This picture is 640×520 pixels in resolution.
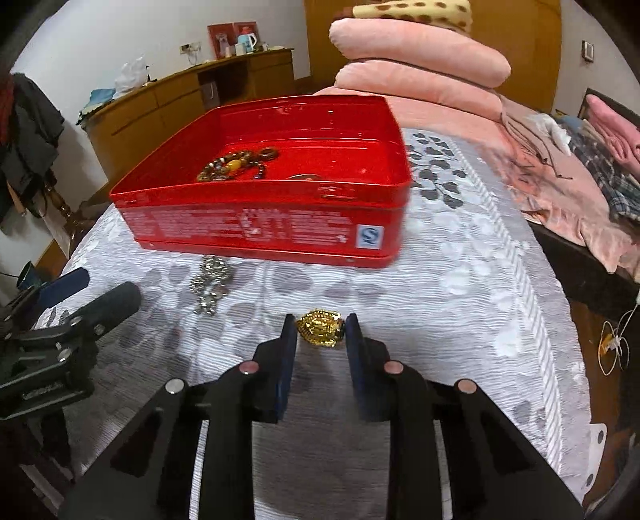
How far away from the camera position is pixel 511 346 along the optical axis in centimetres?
11.8

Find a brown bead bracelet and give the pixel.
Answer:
(232,164)

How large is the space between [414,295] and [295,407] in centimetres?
10.0

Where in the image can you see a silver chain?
[210, 286]

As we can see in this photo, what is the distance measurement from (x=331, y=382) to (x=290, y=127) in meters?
0.317

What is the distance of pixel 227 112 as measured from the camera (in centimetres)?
29.1

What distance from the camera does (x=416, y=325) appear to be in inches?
5.44

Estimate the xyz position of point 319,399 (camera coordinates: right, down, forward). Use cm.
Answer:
(-0.1, 7.2, 11.5)

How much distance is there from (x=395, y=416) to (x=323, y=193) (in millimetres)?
108

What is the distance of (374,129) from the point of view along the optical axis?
29.0cm

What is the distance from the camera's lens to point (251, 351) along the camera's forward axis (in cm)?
13.4

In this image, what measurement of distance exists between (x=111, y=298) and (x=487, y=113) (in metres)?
0.994

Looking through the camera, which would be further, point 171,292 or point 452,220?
point 452,220

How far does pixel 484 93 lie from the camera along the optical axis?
0.548 m

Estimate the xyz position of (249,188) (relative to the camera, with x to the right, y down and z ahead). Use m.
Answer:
(-0.041, -0.042, 0.131)

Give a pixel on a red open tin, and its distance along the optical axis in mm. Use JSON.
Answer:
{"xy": [260, 232], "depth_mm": 157}

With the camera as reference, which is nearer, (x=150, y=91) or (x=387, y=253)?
(x=387, y=253)

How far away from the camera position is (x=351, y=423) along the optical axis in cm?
10.5

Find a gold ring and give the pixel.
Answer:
(320, 327)

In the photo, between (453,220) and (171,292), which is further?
(453,220)

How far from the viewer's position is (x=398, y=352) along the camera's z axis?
12.9cm
